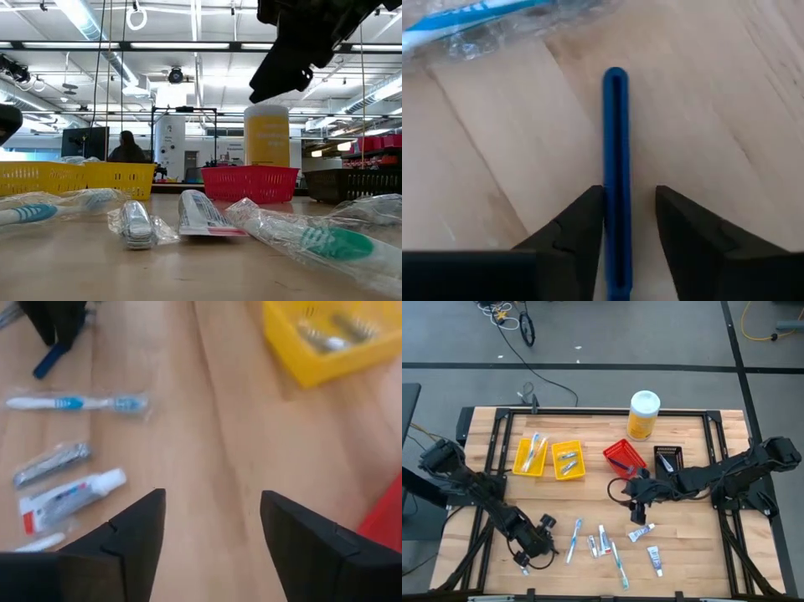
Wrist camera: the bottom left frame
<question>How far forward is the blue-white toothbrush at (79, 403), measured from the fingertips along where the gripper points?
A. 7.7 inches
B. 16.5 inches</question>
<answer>A. 7.7 inches</answer>
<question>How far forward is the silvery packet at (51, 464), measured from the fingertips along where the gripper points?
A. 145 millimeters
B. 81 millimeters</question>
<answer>A. 145 millimeters</answer>
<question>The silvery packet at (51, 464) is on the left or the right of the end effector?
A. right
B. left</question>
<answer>B. left</answer>
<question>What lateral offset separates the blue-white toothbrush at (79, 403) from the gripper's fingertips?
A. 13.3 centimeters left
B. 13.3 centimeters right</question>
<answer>A. 13.3 centimeters left</answer>
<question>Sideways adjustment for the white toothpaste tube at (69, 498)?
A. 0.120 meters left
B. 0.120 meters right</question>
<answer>A. 0.120 meters left</answer>
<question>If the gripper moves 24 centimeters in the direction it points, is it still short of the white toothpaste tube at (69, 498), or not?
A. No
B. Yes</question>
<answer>A. No</answer>
